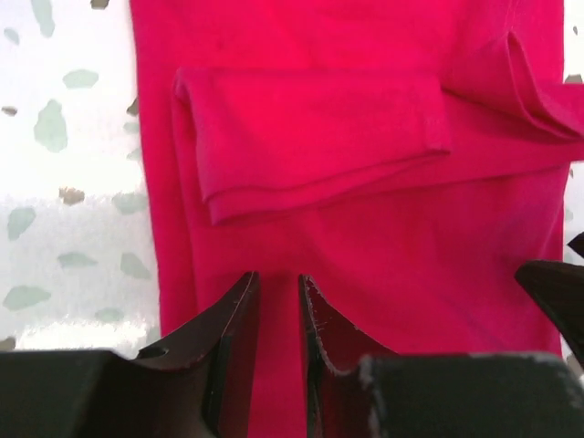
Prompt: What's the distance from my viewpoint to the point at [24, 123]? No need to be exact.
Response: 148 mm

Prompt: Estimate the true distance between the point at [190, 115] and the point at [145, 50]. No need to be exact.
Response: 37 mm

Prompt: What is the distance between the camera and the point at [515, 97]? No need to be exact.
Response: 143 mm

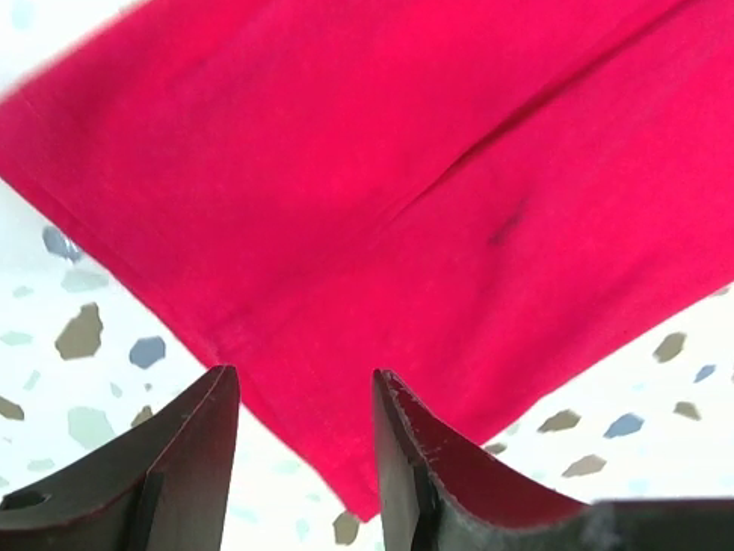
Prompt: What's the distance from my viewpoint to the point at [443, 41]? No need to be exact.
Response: 198 mm

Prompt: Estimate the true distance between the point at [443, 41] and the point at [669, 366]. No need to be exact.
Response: 174 mm

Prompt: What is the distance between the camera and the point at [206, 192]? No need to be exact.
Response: 205 mm

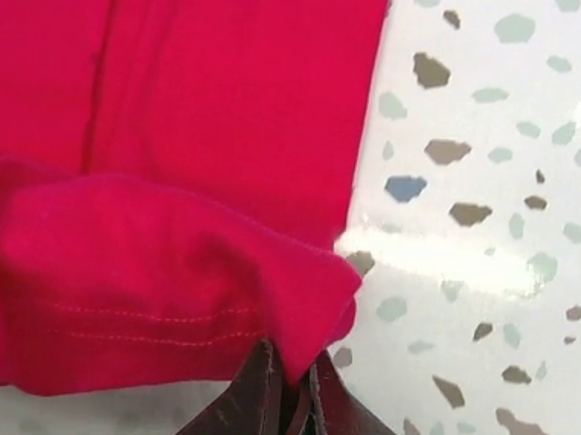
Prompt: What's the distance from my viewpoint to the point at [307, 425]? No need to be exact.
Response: 97 mm

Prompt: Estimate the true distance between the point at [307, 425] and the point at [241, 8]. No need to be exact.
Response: 231 mm

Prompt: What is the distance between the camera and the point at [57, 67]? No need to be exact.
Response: 278 mm

